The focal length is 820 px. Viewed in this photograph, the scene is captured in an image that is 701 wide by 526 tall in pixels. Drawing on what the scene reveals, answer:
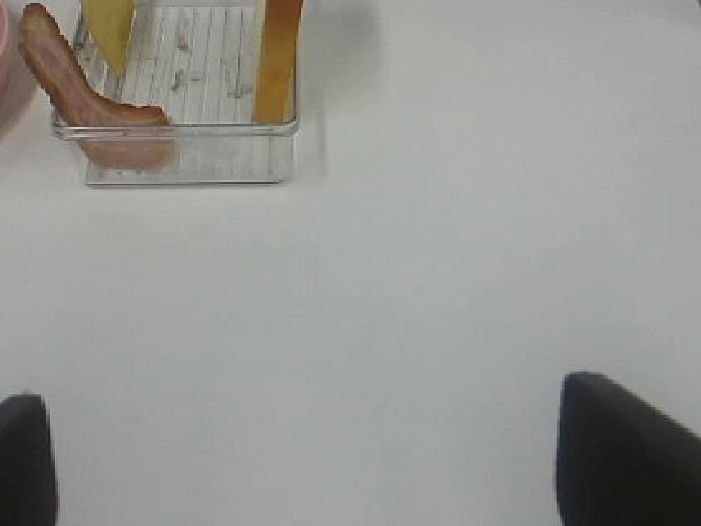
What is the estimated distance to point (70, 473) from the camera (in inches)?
14.24

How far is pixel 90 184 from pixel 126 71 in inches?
3.94

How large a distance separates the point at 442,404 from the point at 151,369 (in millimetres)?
139

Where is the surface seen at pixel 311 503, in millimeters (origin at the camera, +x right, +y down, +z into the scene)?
(-17, 102, 358)

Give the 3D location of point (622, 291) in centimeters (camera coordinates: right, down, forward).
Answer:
(13.7, 1.4, 43.4)

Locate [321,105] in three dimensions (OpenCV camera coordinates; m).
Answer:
(-0.018, -0.099, 0.515)

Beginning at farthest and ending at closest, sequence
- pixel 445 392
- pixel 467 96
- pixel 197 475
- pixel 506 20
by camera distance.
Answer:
pixel 506 20 → pixel 467 96 → pixel 445 392 → pixel 197 475

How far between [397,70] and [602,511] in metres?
0.455

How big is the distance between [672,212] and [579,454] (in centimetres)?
38.6

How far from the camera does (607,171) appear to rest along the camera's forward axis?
48.6 centimetres

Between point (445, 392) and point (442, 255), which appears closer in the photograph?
point (445, 392)

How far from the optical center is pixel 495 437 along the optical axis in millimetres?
381

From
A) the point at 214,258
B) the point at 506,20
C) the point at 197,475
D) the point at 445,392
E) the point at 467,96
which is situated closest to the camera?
the point at 197,475

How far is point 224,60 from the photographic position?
538 mm

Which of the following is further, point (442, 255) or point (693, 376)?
point (442, 255)

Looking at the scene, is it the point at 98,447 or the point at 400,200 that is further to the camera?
the point at 400,200

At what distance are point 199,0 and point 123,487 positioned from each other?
0.354 m

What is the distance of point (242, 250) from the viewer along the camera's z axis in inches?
17.39

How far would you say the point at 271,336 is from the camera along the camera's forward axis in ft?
1.342

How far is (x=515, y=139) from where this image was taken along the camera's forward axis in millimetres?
500

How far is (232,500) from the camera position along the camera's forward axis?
1.172 ft

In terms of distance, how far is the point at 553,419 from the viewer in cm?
38.8
